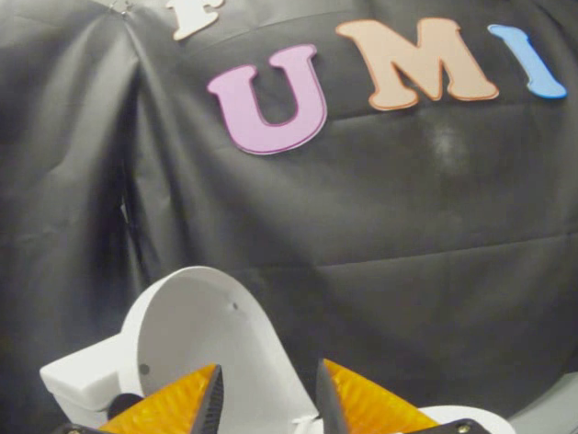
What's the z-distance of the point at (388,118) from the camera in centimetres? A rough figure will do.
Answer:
64 centimetres
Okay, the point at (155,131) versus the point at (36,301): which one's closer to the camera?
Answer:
the point at (36,301)
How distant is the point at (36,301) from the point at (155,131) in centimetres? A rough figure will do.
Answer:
65 centimetres
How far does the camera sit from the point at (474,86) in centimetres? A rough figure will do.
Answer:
57 centimetres
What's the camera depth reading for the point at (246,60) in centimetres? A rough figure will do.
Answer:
76 centimetres
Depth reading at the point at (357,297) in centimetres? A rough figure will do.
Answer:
67 centimetres
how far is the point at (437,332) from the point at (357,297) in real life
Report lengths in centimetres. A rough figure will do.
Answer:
22 centimetres
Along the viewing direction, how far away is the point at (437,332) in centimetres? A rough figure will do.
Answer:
60 centimetres
